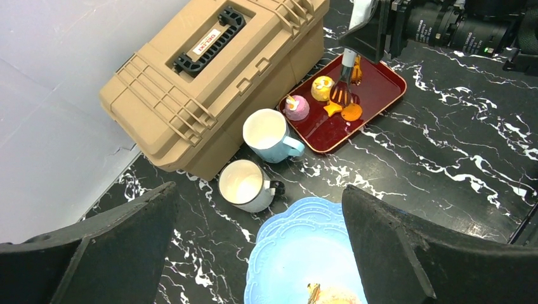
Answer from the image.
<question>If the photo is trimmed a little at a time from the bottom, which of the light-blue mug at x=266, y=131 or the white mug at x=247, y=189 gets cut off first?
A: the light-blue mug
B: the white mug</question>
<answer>B</answer>
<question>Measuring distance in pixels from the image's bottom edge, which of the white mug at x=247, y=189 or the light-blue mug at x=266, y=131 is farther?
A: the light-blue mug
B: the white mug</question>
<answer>A</answer>
